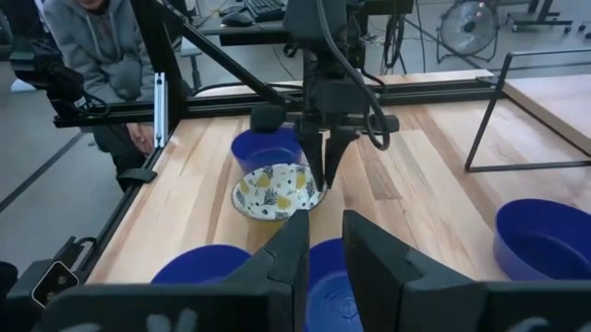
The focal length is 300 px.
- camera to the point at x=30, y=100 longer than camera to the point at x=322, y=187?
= yes
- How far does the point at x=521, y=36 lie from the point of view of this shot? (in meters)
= 3.51
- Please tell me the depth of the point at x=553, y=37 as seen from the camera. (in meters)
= 3.39
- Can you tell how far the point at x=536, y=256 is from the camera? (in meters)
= 0.33
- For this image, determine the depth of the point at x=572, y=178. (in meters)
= 0.44
